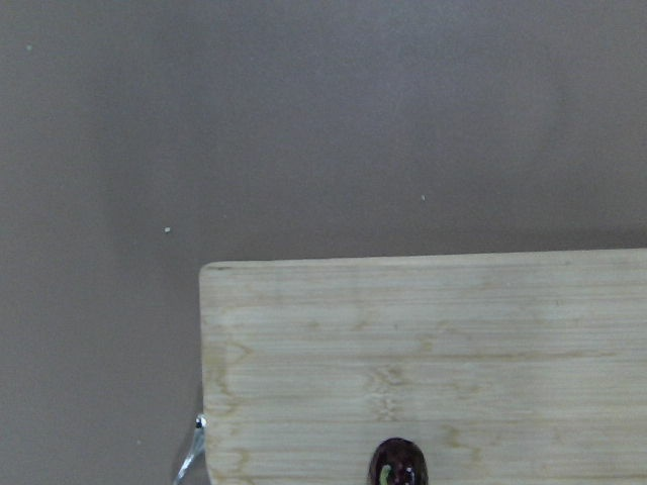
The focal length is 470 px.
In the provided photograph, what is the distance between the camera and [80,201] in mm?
206

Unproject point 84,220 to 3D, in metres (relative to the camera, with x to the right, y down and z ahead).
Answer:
(-0.106, -0.009, 0.206)

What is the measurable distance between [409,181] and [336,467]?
11.8 centimetres

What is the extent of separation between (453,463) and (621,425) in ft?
0.209

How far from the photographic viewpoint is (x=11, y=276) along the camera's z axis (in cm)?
20.8

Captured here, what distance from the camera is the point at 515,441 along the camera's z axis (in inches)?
6.88

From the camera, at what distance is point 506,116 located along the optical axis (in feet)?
0.641

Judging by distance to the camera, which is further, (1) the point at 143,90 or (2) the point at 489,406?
(1) the point at 143,90

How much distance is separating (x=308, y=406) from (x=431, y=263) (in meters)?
0.072

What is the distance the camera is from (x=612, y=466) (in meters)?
0.173

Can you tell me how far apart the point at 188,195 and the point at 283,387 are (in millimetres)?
91

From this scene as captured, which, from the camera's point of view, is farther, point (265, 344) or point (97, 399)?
point (97, 399)

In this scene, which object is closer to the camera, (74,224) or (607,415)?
(607,415)

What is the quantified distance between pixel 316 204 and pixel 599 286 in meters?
0.114

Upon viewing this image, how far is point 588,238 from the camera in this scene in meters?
0.194

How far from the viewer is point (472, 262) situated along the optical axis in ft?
0.580

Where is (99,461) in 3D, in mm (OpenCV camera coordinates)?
(-100, 98, 206)

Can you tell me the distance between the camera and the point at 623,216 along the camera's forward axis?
0.193m

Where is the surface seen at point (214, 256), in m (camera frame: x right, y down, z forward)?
(-0.048, 0.007, 0.203)

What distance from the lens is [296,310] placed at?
7.07 inches

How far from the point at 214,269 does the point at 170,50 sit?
9.9 cm
